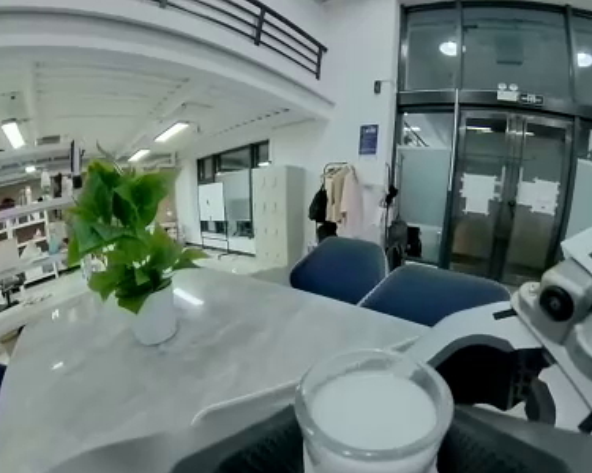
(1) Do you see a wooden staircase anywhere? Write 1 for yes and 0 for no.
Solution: 0
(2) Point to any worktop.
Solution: <231, 330>
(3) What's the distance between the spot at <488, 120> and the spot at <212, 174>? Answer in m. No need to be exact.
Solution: 6.3
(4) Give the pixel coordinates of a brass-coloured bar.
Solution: not in the image
